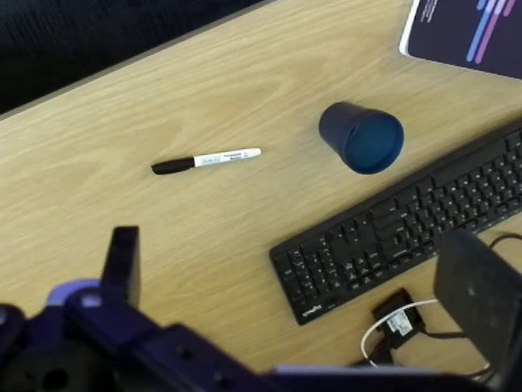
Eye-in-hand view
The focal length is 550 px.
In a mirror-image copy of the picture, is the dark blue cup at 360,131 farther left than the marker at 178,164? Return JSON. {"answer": "yes"}
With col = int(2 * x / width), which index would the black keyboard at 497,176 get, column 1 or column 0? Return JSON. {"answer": "column 1"}
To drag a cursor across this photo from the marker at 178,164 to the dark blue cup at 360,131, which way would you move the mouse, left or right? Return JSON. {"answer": "right"}
